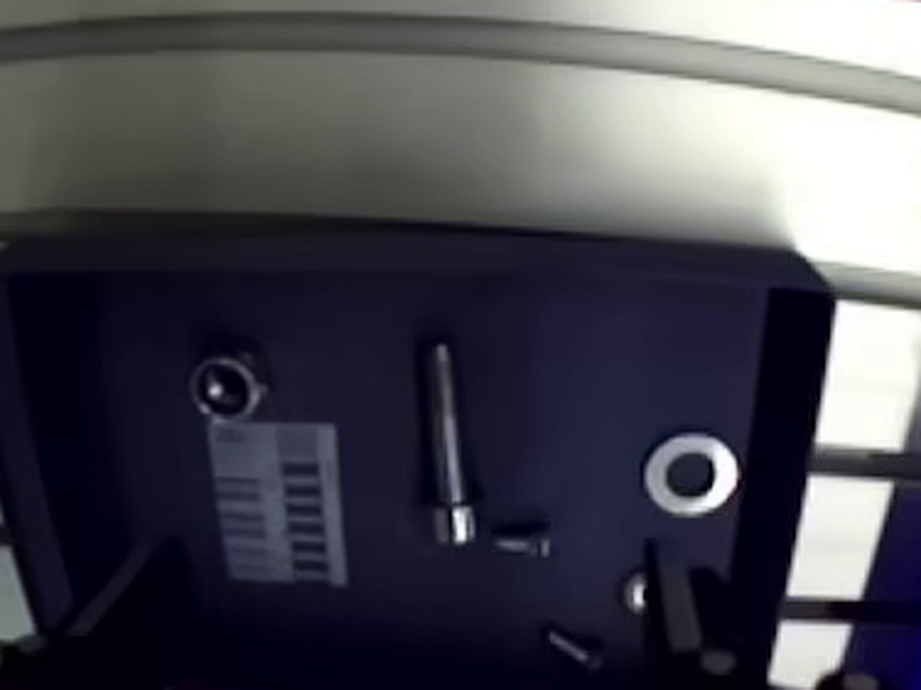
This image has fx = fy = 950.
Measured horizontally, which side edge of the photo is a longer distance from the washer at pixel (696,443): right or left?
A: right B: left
B
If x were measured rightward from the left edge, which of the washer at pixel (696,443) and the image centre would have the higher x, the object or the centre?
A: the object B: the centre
A
